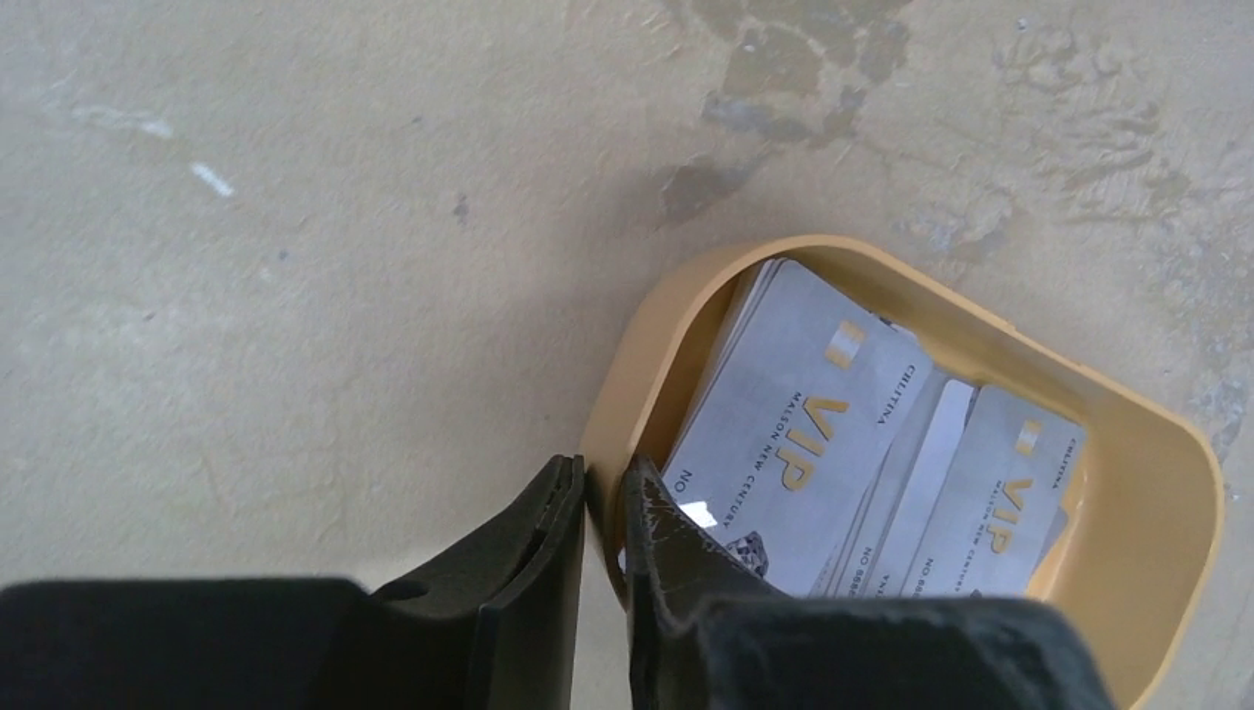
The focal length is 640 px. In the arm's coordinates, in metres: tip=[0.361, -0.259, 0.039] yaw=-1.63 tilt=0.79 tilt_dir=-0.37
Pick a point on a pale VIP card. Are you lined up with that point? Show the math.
Pale VIP card: pixel (817, 385)
Going straight down, the gripper lands at: (580, 446)
Offset right in the picture ≈ 0.055 m
Offset up in the picture ≈ 0.018 m
Picture right, in the arm's axes = (cos(yaw), sin(yaw)) = (cos(-1.63), sin(-1.63)) = (-0.059, -0.998)
Picture up, in the arm's axes = (-sin(yaw), cos(yaw)) = (0.998, -0.059)
Move = offset right · picture right + offset up · picture up = 0.055 · (-0.059, -0.998) + 0.018 · (0.998, -0.059) = (0.015, -0.056) m
Target = tip + move = (0.361, -0.259) + (0.015, -0.056) = (0.376, -0.315) m
Distance to move = √(0.015² + (-0.056)²) = 0.058 m
Lined up (within 0.02 m)? 0.058 ≥ 0.02, so no
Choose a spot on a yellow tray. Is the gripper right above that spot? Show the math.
Yellow tray: pixel (1121, 576)
Going straight down, the gripper lands at: (580, 446)
Offset right in the picture ≈ 0.173 m
Offset up in the picture ≈ -0.049 m
Picture right, in the arm's axes = (cos(yaw), sin(yaw)) = (cos(-1.63), sin(-1.63)) = (-0.059, -0.998)
Picture up, in the arm's axes = (-sin(yaw), cos(yaw)) = (0.998, -0.059)
Move = offset right · picture right + offset up · picture up = 0.173 · (-0.059, -0.998) + (-0.049) · (0.998, -0.059) = (-0.059, -0.170) m
Target = tip + move = (0.361, -0.259) + (-0.059, -0.170) = (0.302, -0.429) m
Distance to move = √((-0.059)² + (-0.170)²) = 0.180 m
Lined up (within 0.02 m)? 0.180 ≥ 0.02, so no
